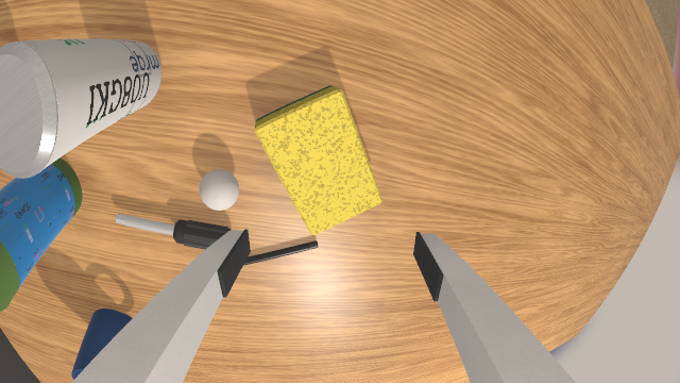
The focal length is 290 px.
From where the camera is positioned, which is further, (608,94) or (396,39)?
(608,94)

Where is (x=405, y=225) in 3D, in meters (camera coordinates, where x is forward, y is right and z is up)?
(0.294, 0.067, -0.035)

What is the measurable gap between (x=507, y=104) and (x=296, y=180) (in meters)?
0.228

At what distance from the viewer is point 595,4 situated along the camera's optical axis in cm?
22.8

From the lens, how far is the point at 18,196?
112mm

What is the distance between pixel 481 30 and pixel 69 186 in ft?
1.273

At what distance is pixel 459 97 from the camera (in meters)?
0.244

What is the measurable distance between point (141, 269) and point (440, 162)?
1.038ft

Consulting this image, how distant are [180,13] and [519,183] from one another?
0.391 m

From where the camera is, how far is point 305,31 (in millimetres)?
189

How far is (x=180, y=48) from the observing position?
17.0 cm

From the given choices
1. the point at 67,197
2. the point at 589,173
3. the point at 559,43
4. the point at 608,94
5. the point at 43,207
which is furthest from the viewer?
the point at 589,173

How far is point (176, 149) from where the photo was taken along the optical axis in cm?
20.2

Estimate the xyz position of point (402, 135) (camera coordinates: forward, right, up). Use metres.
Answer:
(0.247, 0.054, 0.049)

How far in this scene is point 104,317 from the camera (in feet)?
0.768

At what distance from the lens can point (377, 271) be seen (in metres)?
0.315

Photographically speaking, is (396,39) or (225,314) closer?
(396,39)
